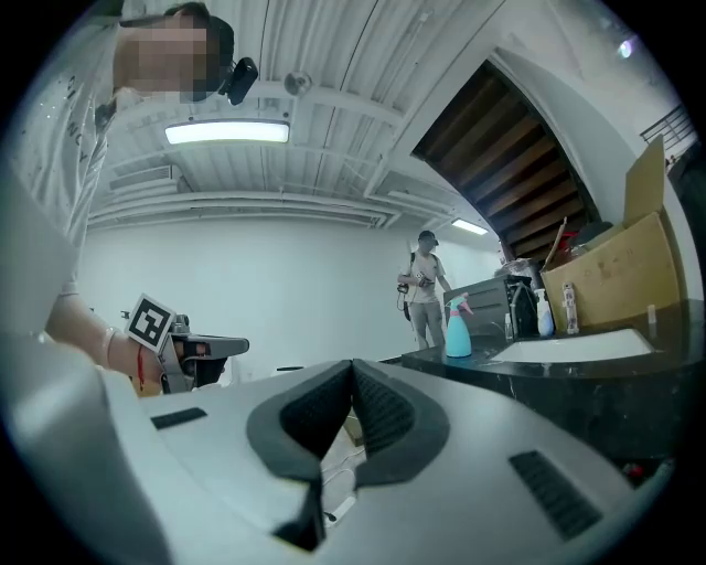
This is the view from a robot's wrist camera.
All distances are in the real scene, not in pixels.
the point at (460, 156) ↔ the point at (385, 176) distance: 0.9 m
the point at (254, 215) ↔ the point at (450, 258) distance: 3.6 m
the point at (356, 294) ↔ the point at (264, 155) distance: 2.1 m
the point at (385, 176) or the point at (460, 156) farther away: the point at (385, 176)
